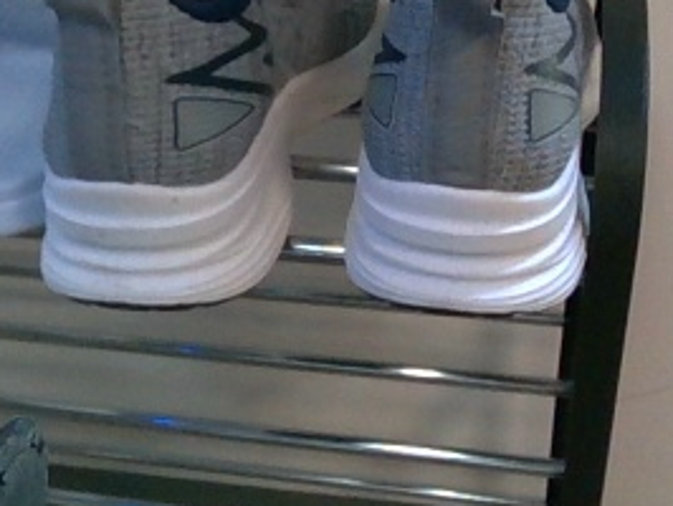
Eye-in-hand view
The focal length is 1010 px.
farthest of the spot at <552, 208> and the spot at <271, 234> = spot at <271, 234>
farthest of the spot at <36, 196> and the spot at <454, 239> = spot at <36, 196>
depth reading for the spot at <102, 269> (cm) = 34.2
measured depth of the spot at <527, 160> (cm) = 31.1
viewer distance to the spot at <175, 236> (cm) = 33.5
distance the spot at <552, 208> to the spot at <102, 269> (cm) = 15.0
